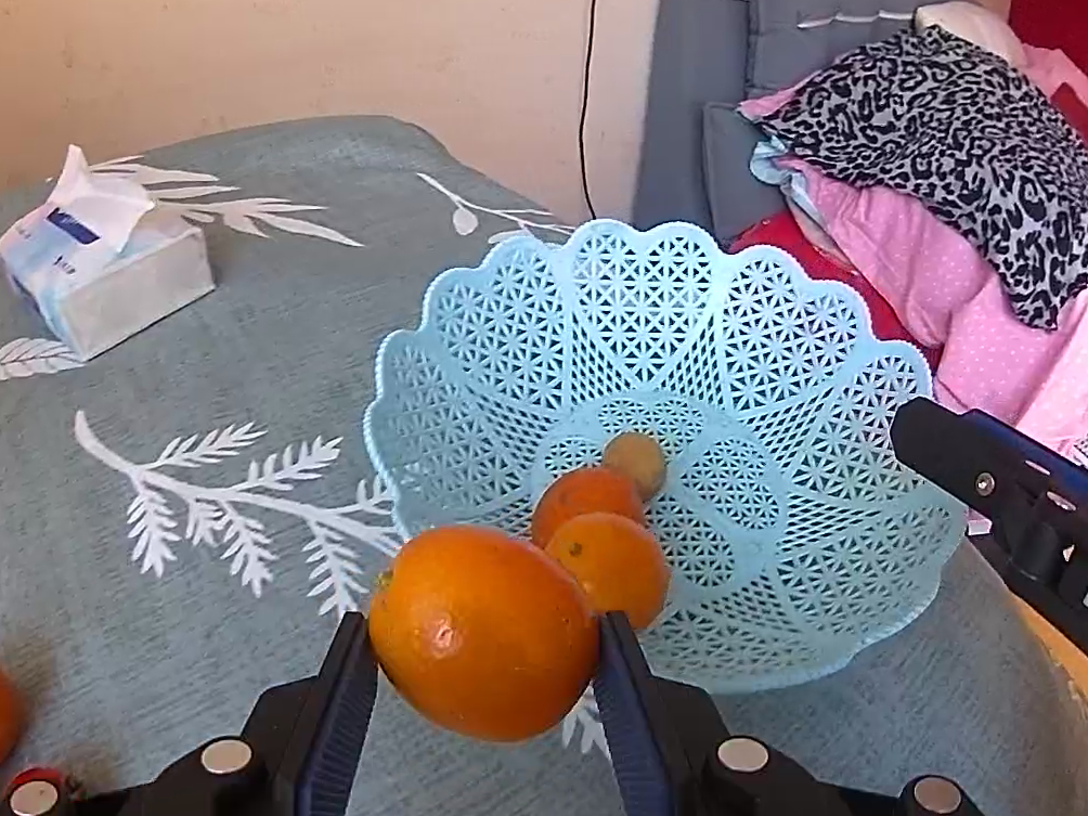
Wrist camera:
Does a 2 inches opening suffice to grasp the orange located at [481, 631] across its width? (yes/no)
Yes.
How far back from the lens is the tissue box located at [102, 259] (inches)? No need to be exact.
The depth of the tissue box located at [102, 259] is 11 inches.
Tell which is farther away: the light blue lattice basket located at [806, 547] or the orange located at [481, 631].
For the light blue lattice basket located at [806, 547] versus the orange located at [481, 631], the deeper object is the light blue lattice basket.
